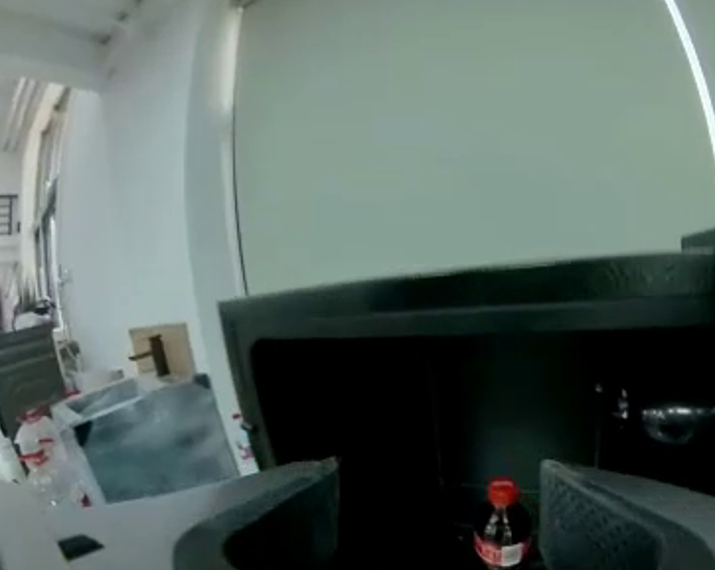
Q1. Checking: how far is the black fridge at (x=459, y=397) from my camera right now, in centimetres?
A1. Roughly 46.0 cm

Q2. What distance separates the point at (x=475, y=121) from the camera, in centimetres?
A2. Roughly 80.5 cm

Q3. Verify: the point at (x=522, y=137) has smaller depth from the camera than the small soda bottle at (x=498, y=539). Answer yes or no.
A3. No

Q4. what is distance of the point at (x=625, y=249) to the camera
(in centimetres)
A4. Roughly 62.1 cm

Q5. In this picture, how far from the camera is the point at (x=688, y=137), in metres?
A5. Roughly 0.490 m

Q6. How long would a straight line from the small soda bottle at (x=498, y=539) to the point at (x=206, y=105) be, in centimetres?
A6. Roughly 165.3 cm

